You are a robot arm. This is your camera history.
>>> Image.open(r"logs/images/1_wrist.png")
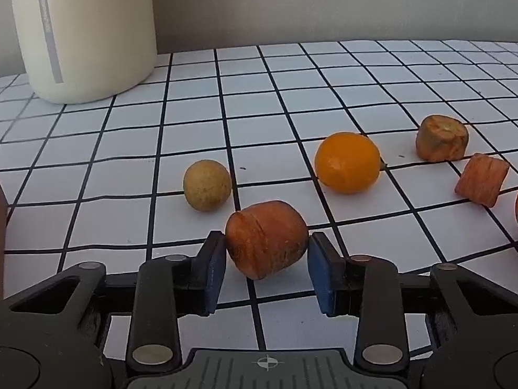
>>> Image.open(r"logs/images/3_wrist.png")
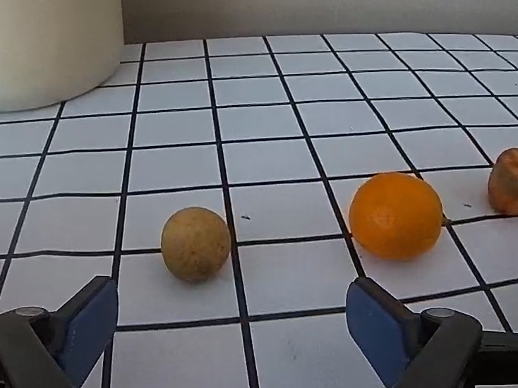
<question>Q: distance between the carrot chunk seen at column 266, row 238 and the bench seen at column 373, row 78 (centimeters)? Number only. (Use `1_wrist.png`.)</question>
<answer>24.8</answer>
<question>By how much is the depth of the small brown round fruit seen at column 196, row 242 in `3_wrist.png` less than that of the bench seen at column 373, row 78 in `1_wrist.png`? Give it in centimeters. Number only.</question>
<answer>16.6</answer>
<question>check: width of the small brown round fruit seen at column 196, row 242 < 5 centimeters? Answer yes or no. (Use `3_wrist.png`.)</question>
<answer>Yes</answer>
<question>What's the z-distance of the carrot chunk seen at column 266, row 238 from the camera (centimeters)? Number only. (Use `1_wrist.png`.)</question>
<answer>14.1</answer>
